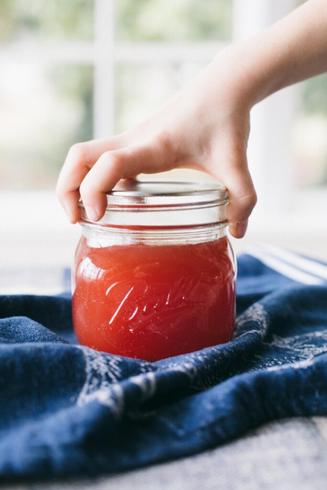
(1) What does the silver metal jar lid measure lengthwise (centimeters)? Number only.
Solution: 8.8
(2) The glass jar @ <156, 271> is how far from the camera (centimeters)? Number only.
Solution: 47.7
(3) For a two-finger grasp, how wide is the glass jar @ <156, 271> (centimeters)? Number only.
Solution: 10.0
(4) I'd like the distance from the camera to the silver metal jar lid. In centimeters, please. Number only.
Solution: 48.4
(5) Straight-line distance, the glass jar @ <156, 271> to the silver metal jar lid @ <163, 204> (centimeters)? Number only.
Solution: 4.1
